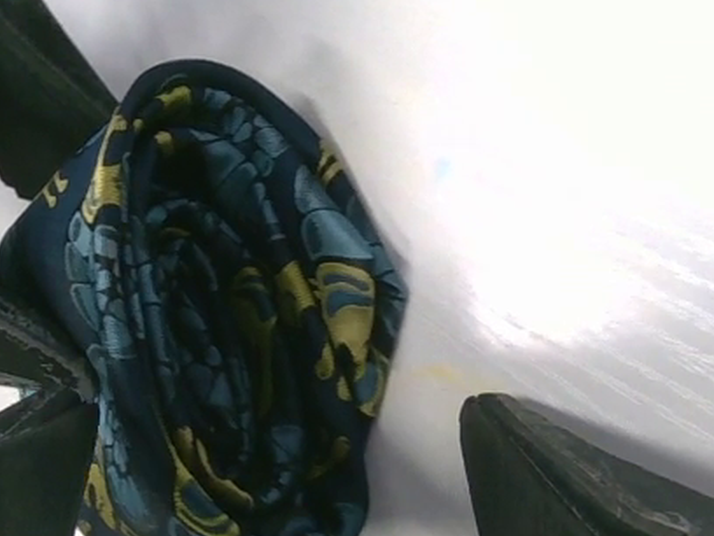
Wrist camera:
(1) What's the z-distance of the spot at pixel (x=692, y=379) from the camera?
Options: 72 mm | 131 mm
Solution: 131 mm
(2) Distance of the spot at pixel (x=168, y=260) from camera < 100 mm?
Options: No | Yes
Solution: No
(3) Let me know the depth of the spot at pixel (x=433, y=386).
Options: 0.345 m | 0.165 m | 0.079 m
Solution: 0.165 m
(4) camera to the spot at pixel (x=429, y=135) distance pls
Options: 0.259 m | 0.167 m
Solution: 0.167 m
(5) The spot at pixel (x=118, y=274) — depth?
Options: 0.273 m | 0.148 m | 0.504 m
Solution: 0.148 m
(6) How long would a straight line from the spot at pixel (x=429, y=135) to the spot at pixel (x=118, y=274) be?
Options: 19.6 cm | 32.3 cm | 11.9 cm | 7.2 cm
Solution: 7.2 cm
